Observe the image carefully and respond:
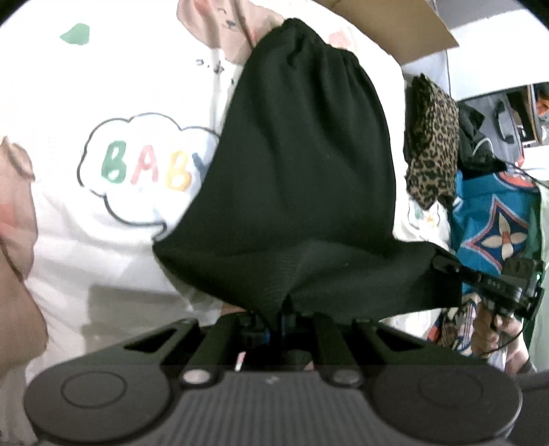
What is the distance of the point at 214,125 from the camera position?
23.2 centimetres

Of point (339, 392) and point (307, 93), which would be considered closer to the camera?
point (339, 392)

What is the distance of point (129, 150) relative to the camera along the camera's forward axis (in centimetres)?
18.9

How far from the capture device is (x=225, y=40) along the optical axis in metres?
0.238

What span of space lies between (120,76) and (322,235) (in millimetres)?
288

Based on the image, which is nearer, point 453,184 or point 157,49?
point 157,49

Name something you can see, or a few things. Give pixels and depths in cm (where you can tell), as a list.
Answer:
- blue patterned fabric (498, 226)
- black garment (302, 192): 28.1 cm
- white cartoon-print bedsheet (103, 240): 18.9 cm

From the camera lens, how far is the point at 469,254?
17.57 inches

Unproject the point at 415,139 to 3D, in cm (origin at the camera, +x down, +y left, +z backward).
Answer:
(-19.9, -28.3, -41.2)

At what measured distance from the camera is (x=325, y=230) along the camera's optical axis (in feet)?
0.972

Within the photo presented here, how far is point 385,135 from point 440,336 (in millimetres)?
467

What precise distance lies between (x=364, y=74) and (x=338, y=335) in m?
0.382

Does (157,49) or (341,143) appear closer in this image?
(157,49)

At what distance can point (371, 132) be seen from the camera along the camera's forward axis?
1.070 feet

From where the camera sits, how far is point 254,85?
9.64 inches

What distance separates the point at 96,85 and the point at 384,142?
38.6 centimetres

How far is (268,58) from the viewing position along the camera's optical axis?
0.246 m

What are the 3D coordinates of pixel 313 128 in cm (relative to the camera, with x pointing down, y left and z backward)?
(-13.4, -4.9, -28.0)
